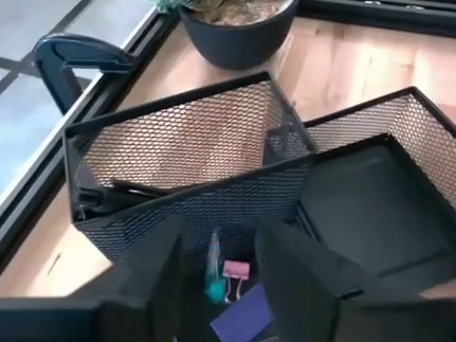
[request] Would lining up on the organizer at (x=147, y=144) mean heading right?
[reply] Nope.
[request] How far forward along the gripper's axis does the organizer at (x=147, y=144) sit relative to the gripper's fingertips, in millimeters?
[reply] 78 mm.
